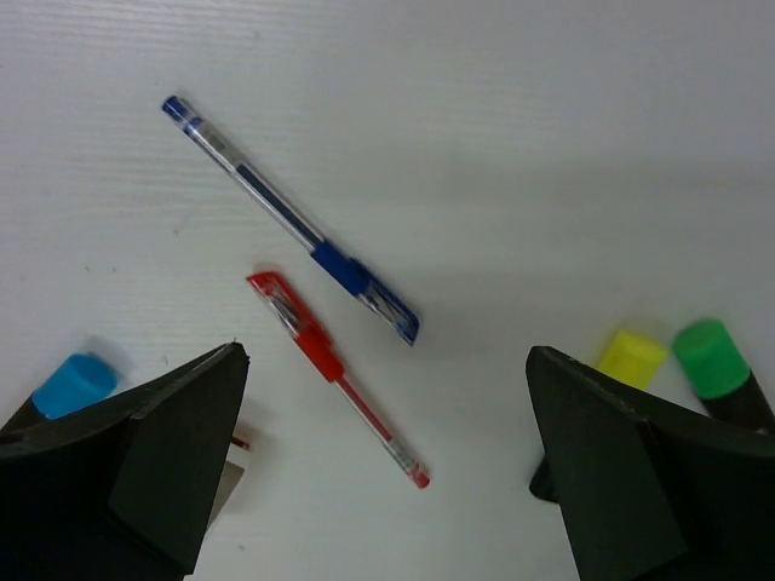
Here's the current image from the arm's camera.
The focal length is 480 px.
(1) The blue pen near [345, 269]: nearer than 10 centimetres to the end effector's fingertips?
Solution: yes
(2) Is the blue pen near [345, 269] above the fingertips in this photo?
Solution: yes
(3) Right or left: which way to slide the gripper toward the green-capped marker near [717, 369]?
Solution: right
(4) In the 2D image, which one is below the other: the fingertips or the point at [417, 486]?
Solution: the point at [417, 486]
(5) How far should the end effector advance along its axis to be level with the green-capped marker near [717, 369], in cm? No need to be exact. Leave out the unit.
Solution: 4
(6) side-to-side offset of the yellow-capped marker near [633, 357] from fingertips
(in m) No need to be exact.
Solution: right by 0.12
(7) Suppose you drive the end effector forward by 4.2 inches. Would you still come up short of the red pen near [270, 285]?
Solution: no
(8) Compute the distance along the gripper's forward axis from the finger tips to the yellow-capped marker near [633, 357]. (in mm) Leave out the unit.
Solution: 41
